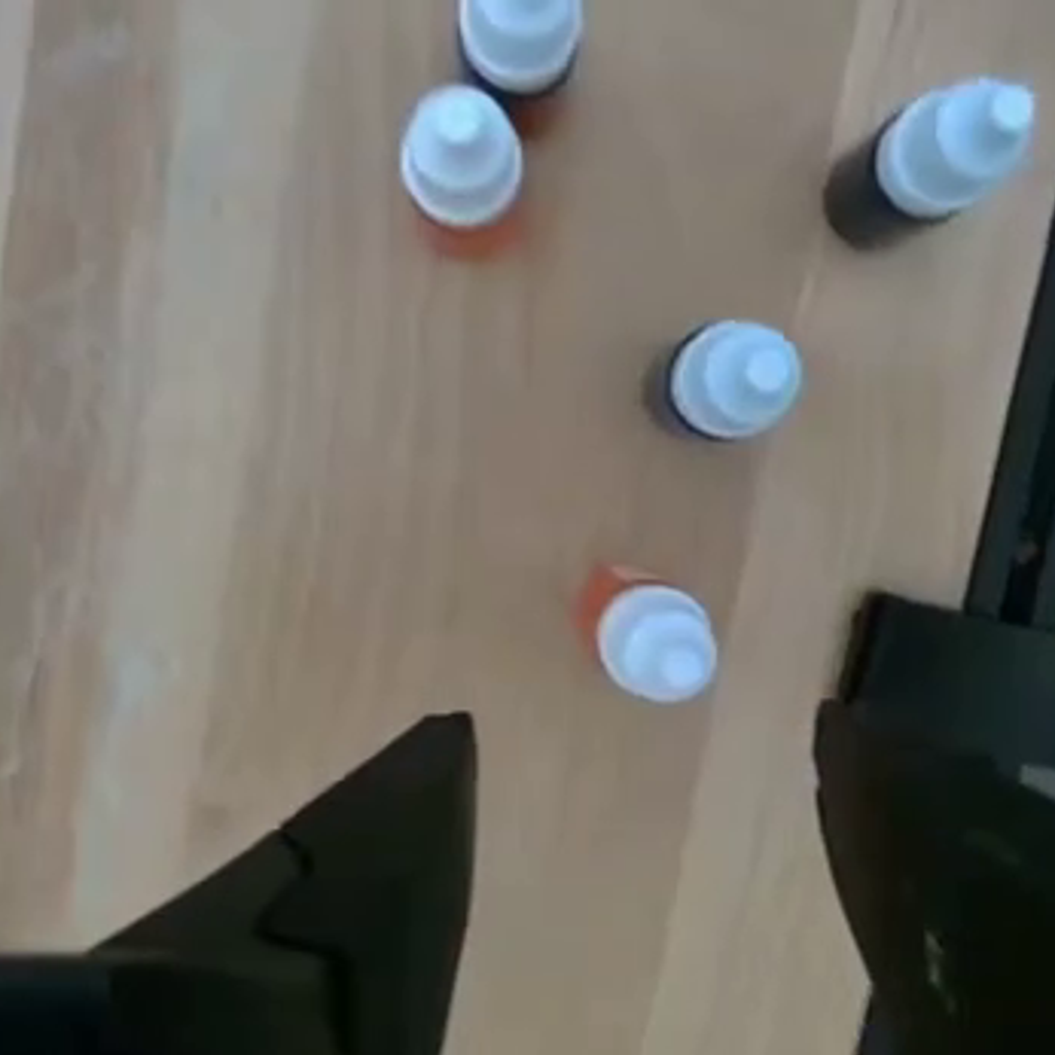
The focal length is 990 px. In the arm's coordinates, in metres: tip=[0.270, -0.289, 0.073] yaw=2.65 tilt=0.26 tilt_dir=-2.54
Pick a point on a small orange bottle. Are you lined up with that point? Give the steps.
Small orange bottle: pixel (644, 626)
Spot straight below the gripper: (559, 620)
Gap right in the image ≈ 0.008 m
Gap up in the image ≈ 0.004 m
Image right, in the arm's axes = (cos(yaw), sin(yaw)) = (cos(2.65), sin(2.65)) = (-0.882, 0.472)
Image up, in the arm's axes = (-sin(yaw), cos(yaw)) = (-0.472, -0.882)
Move = gap right × image right + gap up × image up = 0.008 × (-0.882, 0.472) + 0.004 × (-0.472, -0.882) = (-0.009, 0.000) m
Goal = tip + move = (0.270, -0.289) + (-0.009, 0.000) = (0.261, -0.289) m
Length of the move = √((-0.009)² + 0.000²) = 0.009 m
Lined up (within 0.02 m)? 0.009 < 0.02, so yes
